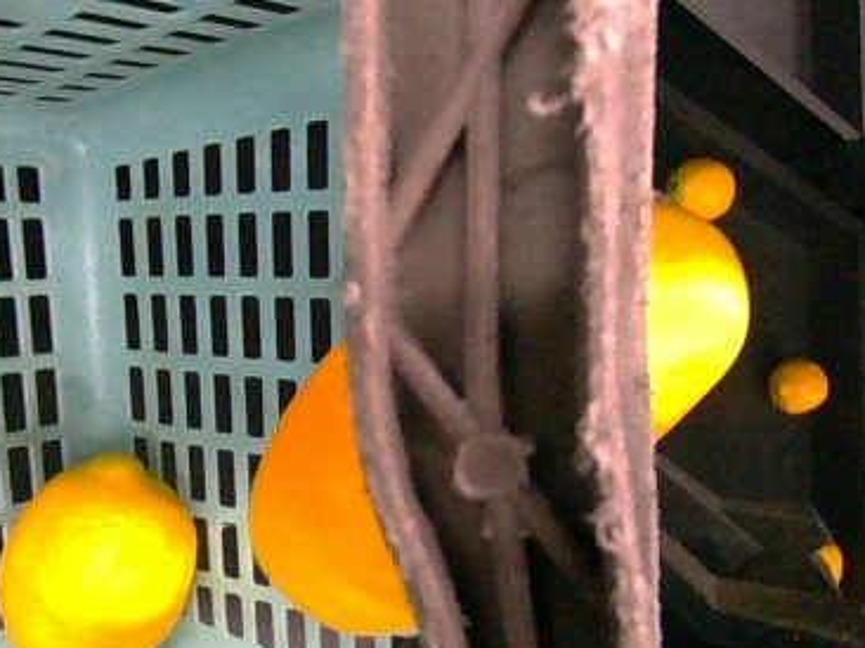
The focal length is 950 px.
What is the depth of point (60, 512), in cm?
30.2
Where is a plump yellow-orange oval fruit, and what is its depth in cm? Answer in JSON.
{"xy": [98, 559], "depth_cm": 29.9}
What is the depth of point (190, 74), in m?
0.279
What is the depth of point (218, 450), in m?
0.315
